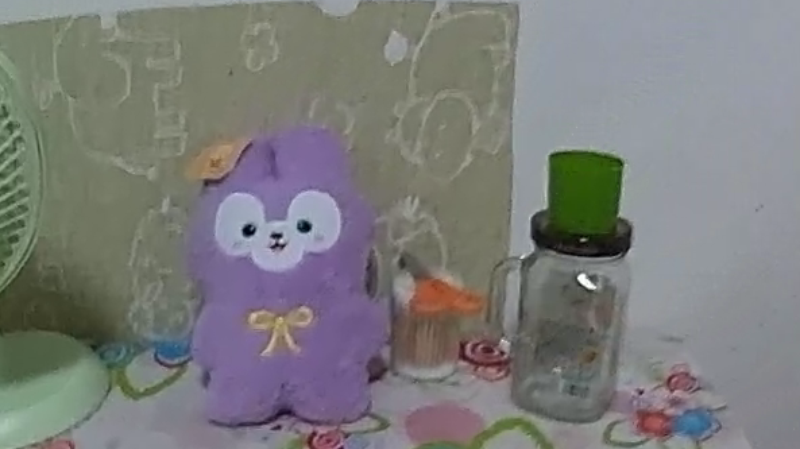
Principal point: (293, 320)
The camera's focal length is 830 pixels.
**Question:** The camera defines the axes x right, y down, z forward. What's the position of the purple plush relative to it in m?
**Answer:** [-0.006, -0.035, 0.572]

